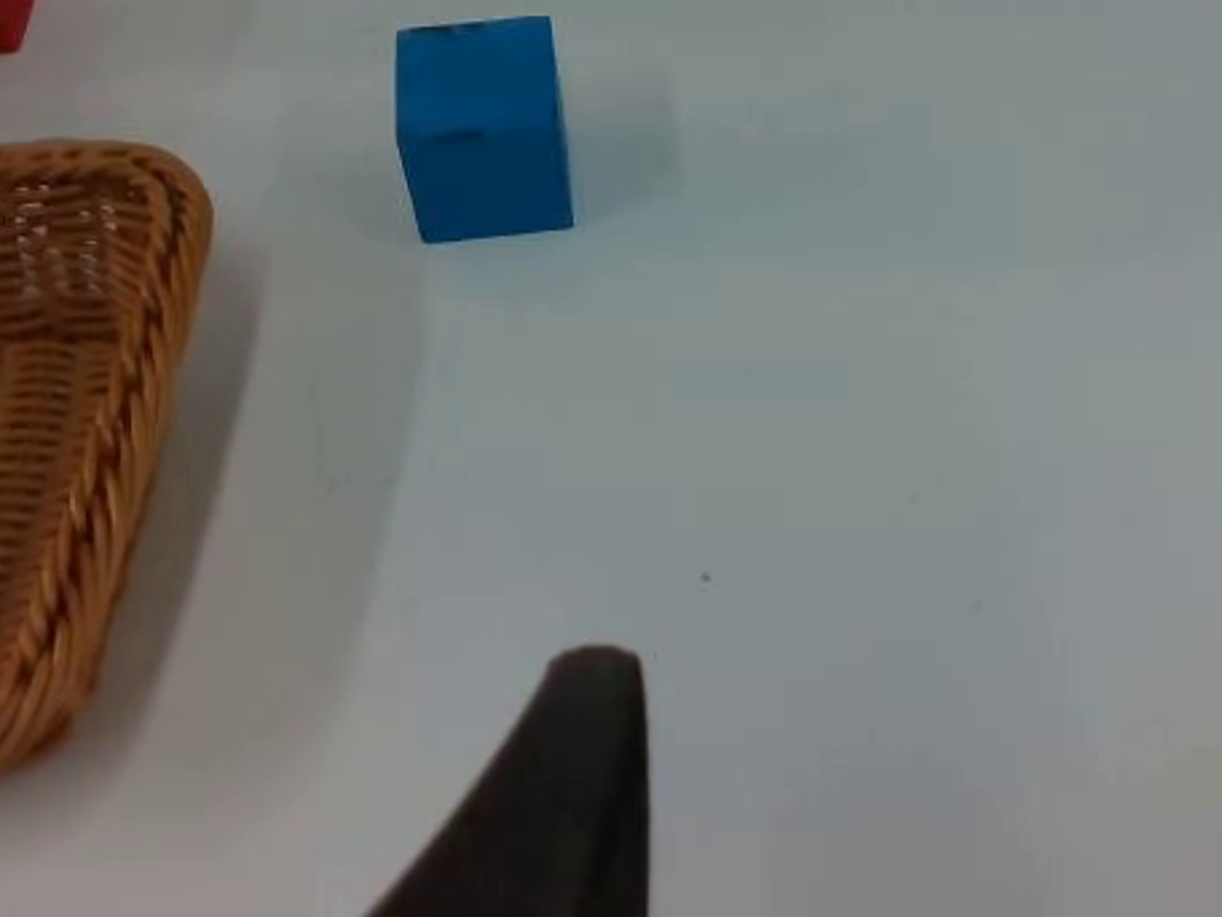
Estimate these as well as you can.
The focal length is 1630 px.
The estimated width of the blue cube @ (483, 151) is 5.0 cm.
